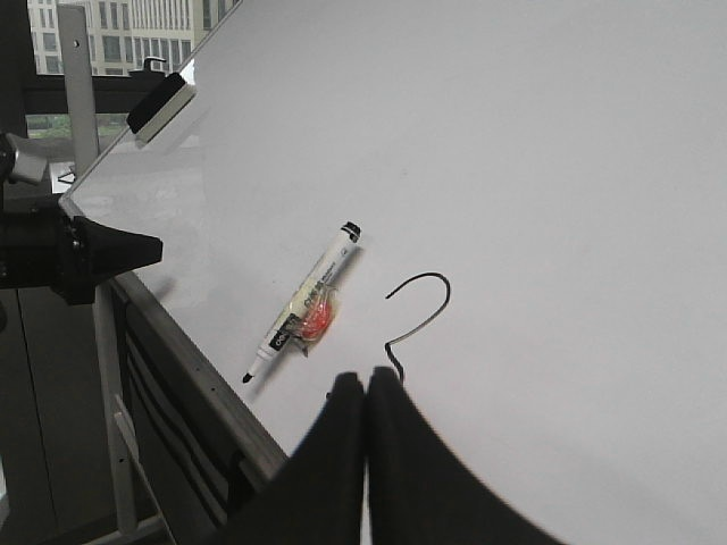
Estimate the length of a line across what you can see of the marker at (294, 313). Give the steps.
Physical size ≈ 13.6 cm
Endpoints: (246, 382), (356, 226)
Size in the image = √((356 - 246)² + (382 - 226)²) = 191 px
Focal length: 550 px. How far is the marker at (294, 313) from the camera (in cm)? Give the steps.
Distance = focal length × physical size / size in the image = 550 × 13.6 / 191 = 39.2 cm
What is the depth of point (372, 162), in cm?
48.2
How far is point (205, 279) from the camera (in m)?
0.535
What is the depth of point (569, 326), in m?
0.295
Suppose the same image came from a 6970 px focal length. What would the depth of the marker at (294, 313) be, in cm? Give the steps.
Distance = focal length × physical size / size in the image = 6970 × 13.6 / 191 = 496.3 cm
